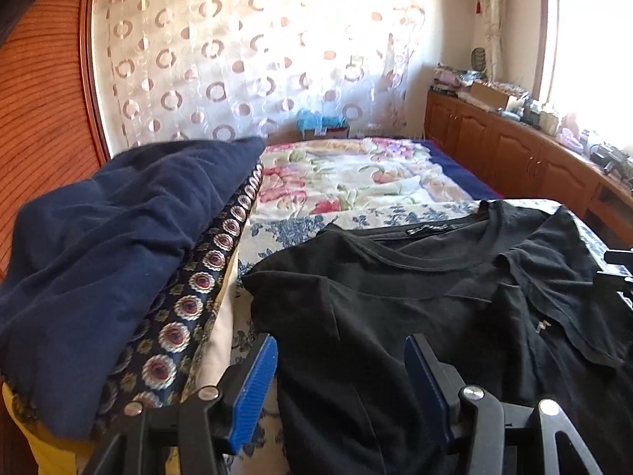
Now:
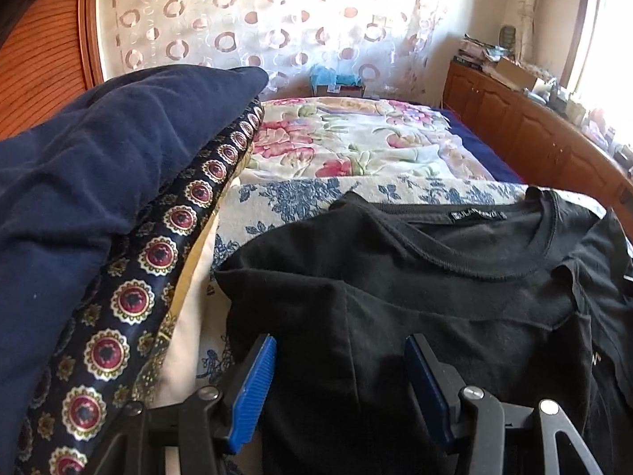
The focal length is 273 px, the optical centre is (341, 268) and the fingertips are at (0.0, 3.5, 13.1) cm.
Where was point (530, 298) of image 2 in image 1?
[472, 282]
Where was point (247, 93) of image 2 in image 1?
[253, 158]
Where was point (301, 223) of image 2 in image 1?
[296, 246]
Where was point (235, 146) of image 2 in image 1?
[248, 195]
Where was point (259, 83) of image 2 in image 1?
[259, 149]
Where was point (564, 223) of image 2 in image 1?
[512, 224]
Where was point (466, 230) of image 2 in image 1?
[420, 240]
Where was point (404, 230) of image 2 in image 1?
[370, 245]
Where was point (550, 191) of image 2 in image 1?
[499, 201]
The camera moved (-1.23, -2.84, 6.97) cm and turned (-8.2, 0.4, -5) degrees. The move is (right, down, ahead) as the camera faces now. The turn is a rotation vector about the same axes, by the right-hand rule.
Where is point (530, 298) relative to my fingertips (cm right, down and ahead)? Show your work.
Match in image 1: (472, 282)
Lens distortion: too large to triangulate
Estimated depth ≈ 14.2 cm
Right of the camera ≈ 12.0 cm
Down from the camera ≈ 1.9 cm
From the fingertips = (right, down, depth) − fingertips = (12.0, 1.9, 14.2) − (0.0, 3.5, 13.1) = (12.0, -1.6, 1.1) cm
If I closed now, would that point be between the fingertips? no
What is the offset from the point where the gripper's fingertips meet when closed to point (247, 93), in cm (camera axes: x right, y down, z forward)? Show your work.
Match in image 1: (253, 158)
Lens distortion: too large to triangulate
Estimated depth ≈ 14.0 cm
Right of the camera ≈ -6.0 cm
Down from the camera ≈ -11.2 cm
From the fingertips = (right, down, depth) − fingertips = (-6.0, -11.2, 14.0) − (0.0, 3.5, 13.1) = (-6.0, -14.7, 0.9) cm
If I closed now, would that point be between the fingertips? no
